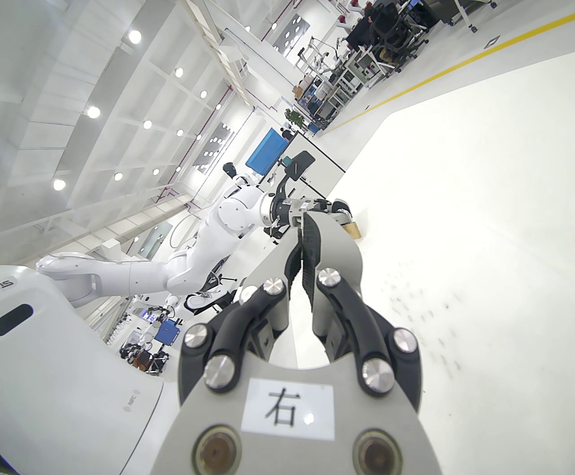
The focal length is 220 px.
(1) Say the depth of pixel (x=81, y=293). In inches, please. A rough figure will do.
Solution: Maybe 19 inches.
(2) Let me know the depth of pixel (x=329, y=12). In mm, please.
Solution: It's roughly 4868 millimetres from the lens.
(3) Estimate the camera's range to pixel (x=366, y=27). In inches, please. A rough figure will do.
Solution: It's about 123 inches away.
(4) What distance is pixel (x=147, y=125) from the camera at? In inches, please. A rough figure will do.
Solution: Depth: 164 inches.
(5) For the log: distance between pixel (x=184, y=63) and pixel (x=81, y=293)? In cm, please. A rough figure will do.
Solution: It comes to 519 centimetres.
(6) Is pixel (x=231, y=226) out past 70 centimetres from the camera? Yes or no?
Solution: No.
